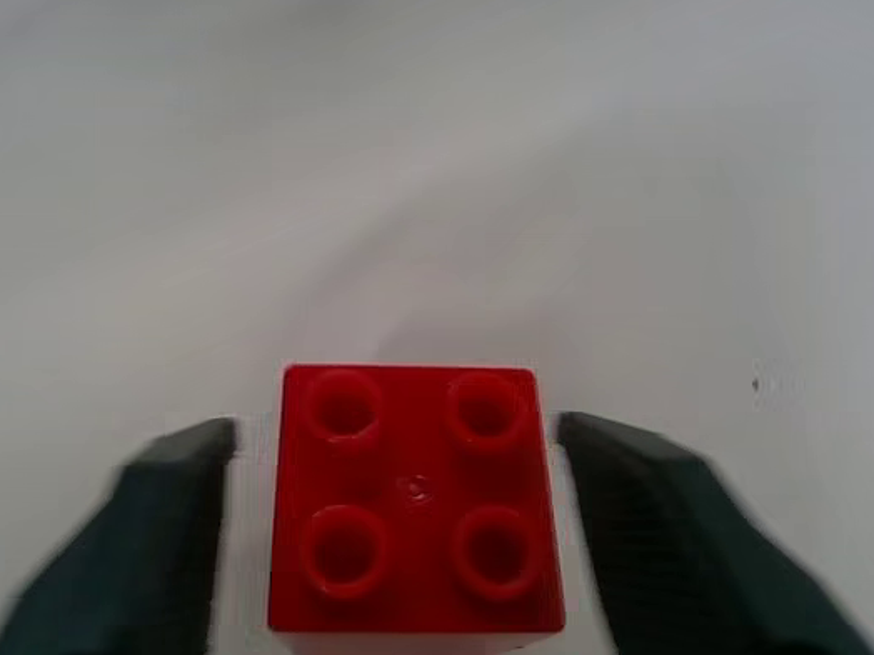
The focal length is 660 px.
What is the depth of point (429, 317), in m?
0.137
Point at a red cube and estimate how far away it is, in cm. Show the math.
Location: (417, 500)
Endpoints: (274, 507), (551, 512)
Span in pixels = √((551 - 274)² + (512 - 507)²) = 277 px
Real span ≈ 3.6 cm
Distance = focal length × real span / span in pixels = 660 × 3.6 / 277 = 8.6 cm
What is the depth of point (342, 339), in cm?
13.4
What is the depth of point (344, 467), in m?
0.088
